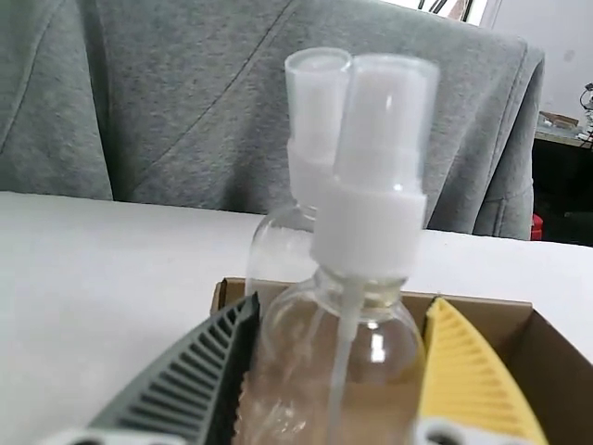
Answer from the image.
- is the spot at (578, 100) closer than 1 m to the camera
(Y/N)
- N
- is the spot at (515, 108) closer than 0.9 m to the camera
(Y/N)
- Y
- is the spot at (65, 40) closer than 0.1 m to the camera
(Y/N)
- N
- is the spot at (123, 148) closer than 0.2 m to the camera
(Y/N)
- N
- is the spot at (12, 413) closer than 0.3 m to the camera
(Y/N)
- Y
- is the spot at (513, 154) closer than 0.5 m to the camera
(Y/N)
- Y
